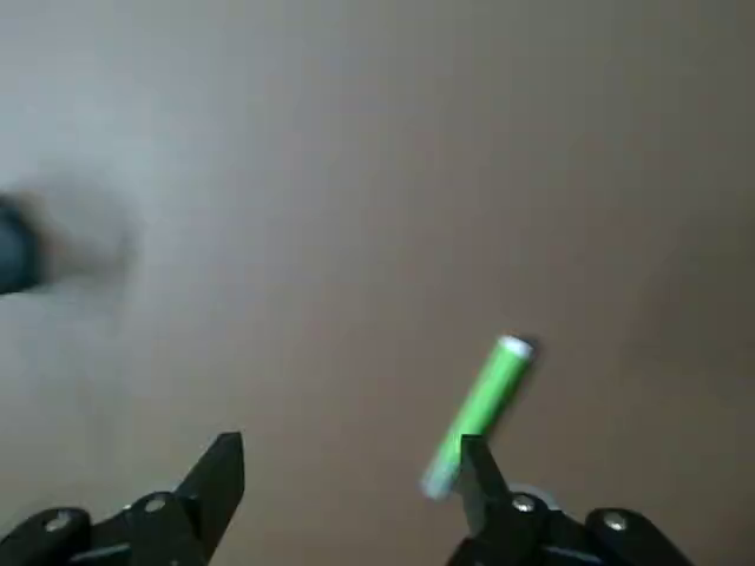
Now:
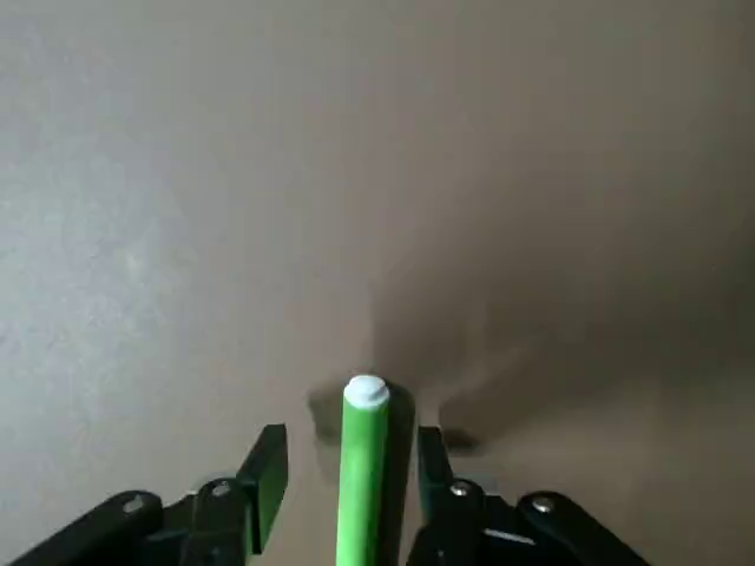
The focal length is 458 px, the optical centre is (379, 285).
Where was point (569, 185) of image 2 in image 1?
[655, 278]
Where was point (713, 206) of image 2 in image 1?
[721, 312]
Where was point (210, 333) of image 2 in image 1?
[438, 289]
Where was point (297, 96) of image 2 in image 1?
[541, 192]
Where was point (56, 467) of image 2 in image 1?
[309, 333]
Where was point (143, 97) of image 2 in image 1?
[462, 166]
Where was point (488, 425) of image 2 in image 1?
[565, 384]
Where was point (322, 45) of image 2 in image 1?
[563, 175]
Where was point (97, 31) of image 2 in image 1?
[455, 129]
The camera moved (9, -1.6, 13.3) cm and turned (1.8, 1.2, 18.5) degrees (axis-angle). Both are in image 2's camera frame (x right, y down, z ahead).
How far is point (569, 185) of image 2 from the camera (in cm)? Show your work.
In image 1: (655, 278)
Lens distortion: small
With the camera's turn undone = (655, 278) rotated by (-1.8, -1.2, -18.5) degrees = (628, 208)
Shift in x = 628 - 569 = 59 px
Pixels from centre = 628 - 379 = 249 px
Depth = (focal length * move right - pixels from centre * move ahead) / shift = (458 * 9 - 249 * 13.3) / 59 = (4122 - 3311.7) / 59 = 810.3 / 59 = 13.7 cm
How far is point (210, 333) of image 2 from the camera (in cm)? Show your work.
In image 1: (438, 289)
Lens distortion: small
With the camera's turn undone = (438, 289) rotated by (-1.8, -1.2, -18.5) degrees = (429, 286)
Shift in x = 429 - 210 = 219 px
Pixels from centre = 429 - 379 = 50 px
Depth = (focal length * move right - pixels from centre * move ahead) / shift = (458 * 9 - 50 * 13.3) / 219 = (4122 - 665) / 219 = 3457 / 219 = 15.8 cm
